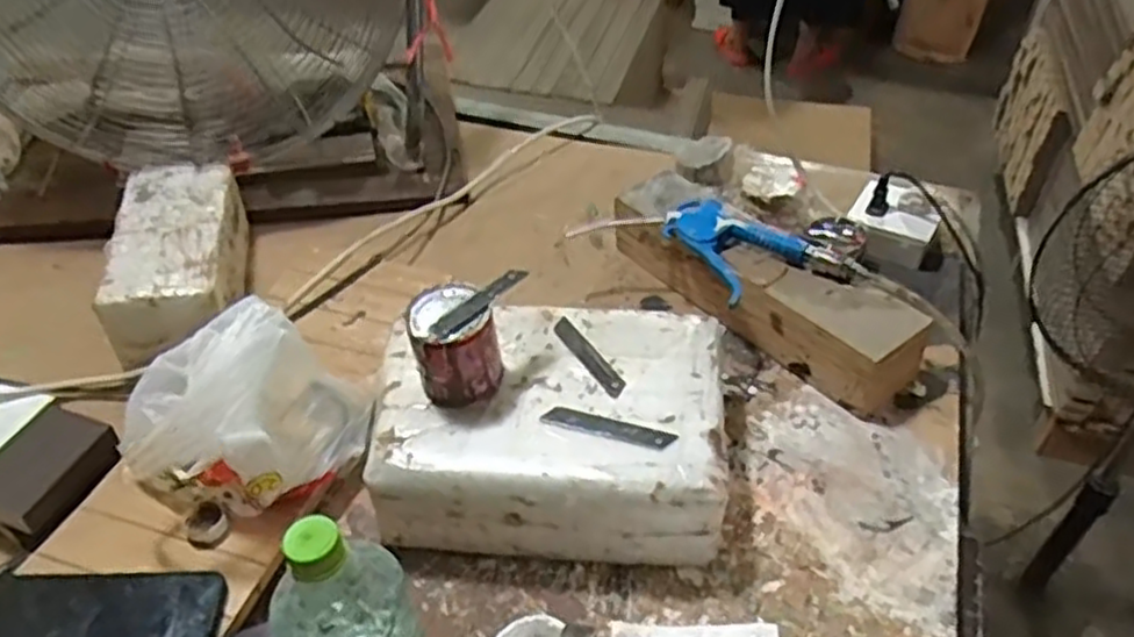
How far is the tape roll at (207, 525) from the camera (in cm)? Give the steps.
Edge pixels: (207, 501), (207, 549)
True size: about 3.7 cm
Apparent size = 549 - 501 = 48 px
Focal length: about 850 px
Distance = focal length * true size / apparent size = 850 * 3.7 / 48 = 65.5 cm
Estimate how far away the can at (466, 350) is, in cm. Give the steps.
Edge pixels: (439, 285), (474, 402)
True size: about 9.4 cm
Apparent size = sqrt((474 - 439)^2 + (402 - 285)^2) = 122 px
Distance = focal length * true size / apparent size = 850 * 9.4 / 122 = 65.5 cm
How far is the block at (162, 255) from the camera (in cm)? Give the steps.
Edge pixels: (148, 168), (148, 363)
True size: about 19.7 cm
Apparent size = 363 - 168 = 195 px
Distance = focal length * true size / apparent size = 850 * 19.7 / 195 = 85.9 cm
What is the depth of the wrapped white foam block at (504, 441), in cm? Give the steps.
Edge pixels: (370, 439), (726, 439)
True size: about 29.1 cm
Apparent size = 726 - 370 = 356 px
Distance = focal length * true size / apparent size = 850 * 29.1 / 356 = 69.5 cm
